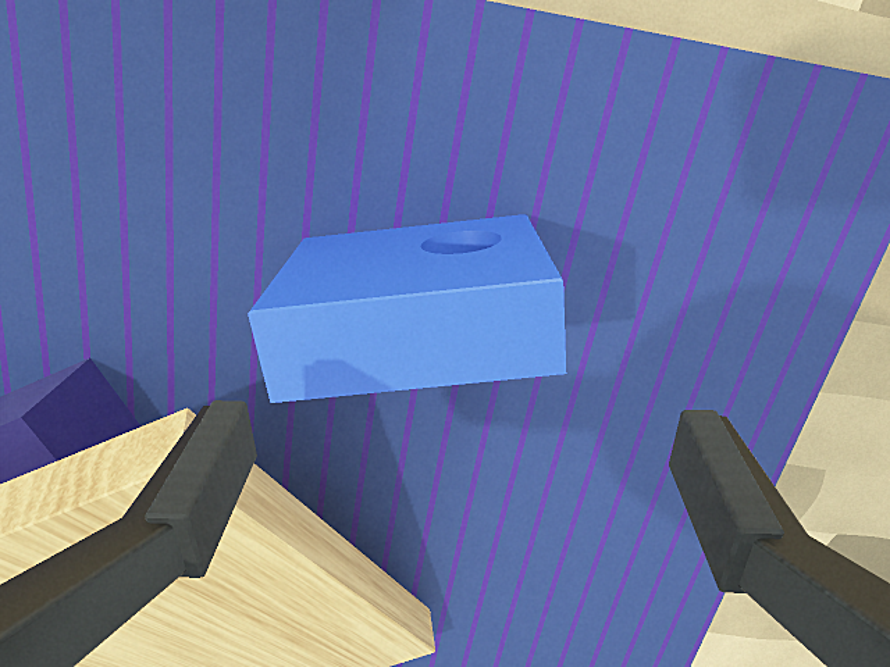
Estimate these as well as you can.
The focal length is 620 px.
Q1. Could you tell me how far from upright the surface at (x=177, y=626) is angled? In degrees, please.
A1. 68

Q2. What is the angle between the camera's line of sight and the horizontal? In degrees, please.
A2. 66

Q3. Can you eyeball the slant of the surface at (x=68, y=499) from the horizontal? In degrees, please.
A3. 67

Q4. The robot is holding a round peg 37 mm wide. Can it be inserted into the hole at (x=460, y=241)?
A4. no

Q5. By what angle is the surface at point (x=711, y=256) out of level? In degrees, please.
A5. 0

